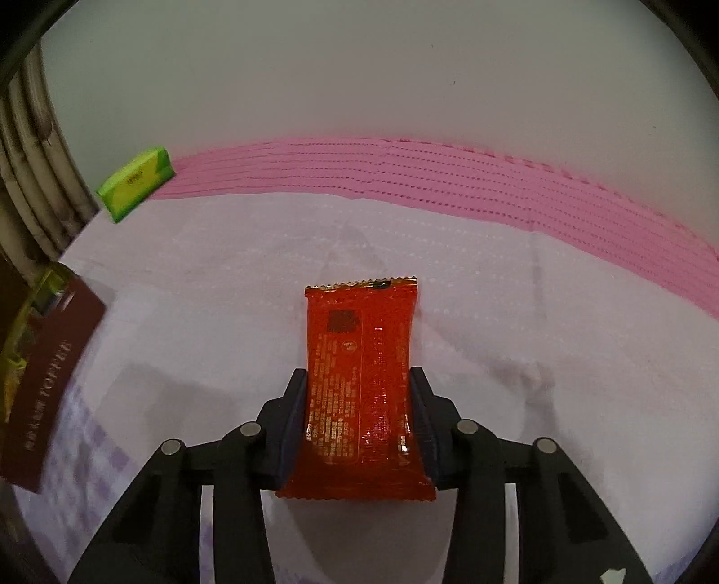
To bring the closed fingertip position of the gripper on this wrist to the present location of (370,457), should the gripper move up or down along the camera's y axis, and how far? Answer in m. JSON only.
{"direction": "down", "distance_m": 0.021}

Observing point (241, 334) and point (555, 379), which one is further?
point (241, 334)

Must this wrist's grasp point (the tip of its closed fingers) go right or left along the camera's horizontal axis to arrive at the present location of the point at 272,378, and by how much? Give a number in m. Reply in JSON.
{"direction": "left", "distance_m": 0.043}

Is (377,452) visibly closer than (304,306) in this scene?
Yes

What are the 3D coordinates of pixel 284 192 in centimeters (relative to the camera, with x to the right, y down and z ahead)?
(-6.9, -10.7, 23.9)

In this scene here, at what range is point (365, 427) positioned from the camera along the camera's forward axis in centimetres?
10.0

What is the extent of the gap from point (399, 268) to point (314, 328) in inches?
2.58

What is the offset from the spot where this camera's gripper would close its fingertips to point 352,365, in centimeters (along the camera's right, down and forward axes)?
(-0.3, -1.1, -1.2)

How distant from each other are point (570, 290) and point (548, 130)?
21.5cm

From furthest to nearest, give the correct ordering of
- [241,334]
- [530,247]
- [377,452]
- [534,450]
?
[530,247] > [241,334] > [377,452] > [534,450]

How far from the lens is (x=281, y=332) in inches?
5.74

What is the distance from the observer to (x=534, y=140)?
23.0 centimetres

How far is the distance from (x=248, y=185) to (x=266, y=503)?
0.928ft

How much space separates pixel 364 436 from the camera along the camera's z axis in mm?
98

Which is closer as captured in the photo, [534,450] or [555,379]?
[534,450]

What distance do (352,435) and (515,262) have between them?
0.479ft

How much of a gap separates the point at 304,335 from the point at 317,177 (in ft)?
0.577

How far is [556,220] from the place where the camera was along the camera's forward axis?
0.605 ft

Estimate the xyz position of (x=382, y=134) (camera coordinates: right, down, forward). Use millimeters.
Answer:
(30, -213, 298)

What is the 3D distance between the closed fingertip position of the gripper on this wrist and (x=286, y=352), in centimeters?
4.1

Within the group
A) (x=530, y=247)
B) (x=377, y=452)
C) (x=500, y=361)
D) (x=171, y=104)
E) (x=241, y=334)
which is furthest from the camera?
(x=171, y=104)

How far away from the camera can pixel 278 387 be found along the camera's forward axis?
12.7cm

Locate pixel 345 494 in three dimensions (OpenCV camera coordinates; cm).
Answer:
(-0.5, 7.2, 8.8)

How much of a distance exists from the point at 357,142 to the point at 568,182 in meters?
0.252

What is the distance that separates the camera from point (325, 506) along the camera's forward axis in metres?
0.092

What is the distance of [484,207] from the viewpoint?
19.9 centimetres

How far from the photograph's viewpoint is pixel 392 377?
0.366 ft
